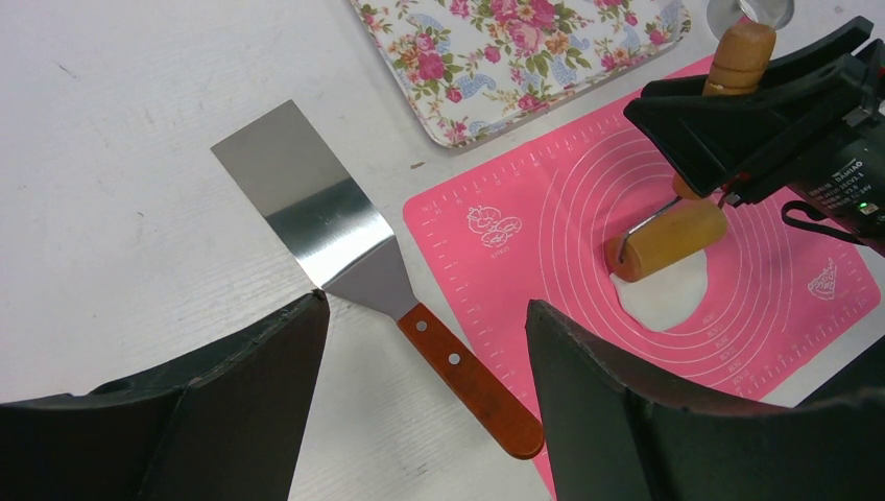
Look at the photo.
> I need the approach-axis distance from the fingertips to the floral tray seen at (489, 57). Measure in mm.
It's 296 mm.
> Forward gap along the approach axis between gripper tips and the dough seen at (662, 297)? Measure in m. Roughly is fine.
The dough seen at (662, 297) is 0.14 m ahead.
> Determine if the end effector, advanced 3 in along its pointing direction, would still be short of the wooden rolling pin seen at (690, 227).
yep
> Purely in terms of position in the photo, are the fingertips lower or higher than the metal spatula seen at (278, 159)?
In the photo, the fingertips appear lower than the metal spatula seen at (278, 159).
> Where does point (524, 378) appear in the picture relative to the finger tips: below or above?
In the picture, point (524, 378) is below the finger tips.
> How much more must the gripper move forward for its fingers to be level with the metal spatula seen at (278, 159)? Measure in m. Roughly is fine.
0.19 m ahead.
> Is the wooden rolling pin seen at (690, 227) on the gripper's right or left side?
Right.
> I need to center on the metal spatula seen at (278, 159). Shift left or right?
The answer is left.
